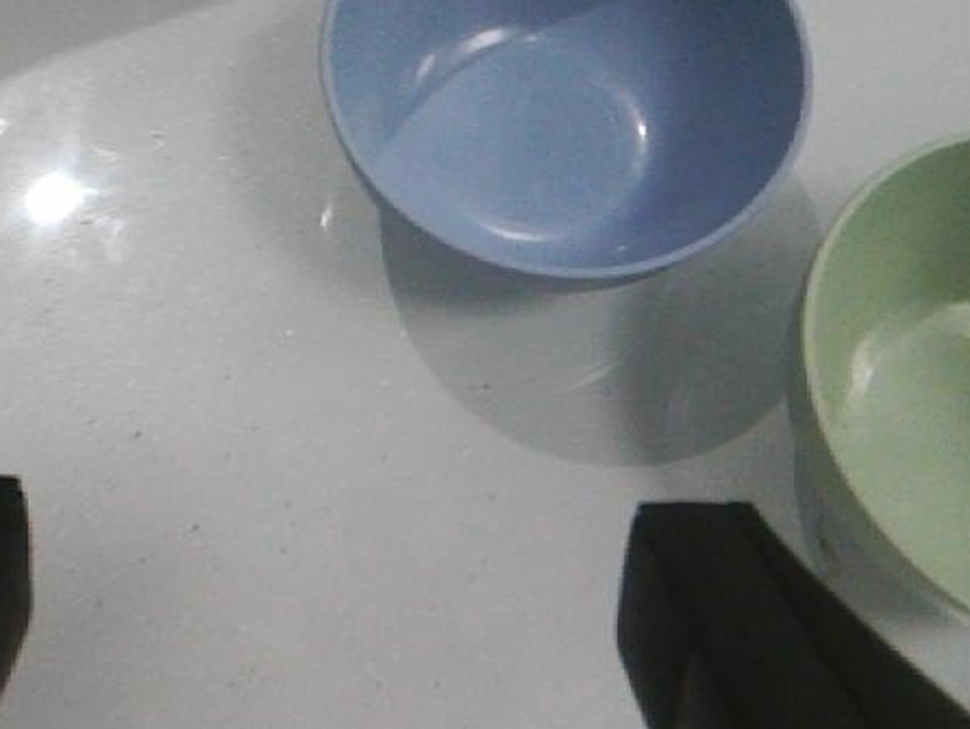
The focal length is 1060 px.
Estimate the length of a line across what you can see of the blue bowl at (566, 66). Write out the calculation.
Physical size: about 13.4 cm
Edge pixels: (324, 28), (805, 108)
Size in the image = sqrt((805 - 324)^2 + (108 - 28)^2) = 488 px
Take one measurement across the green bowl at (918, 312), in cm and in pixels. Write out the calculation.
Physical size: about 10.9 cm
Edge pixels: (915, 153), (915, 584)
Size in the image = 584 - 153 = 431 px
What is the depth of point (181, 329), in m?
0.327
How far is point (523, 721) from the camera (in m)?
0.289
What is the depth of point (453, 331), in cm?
32.8
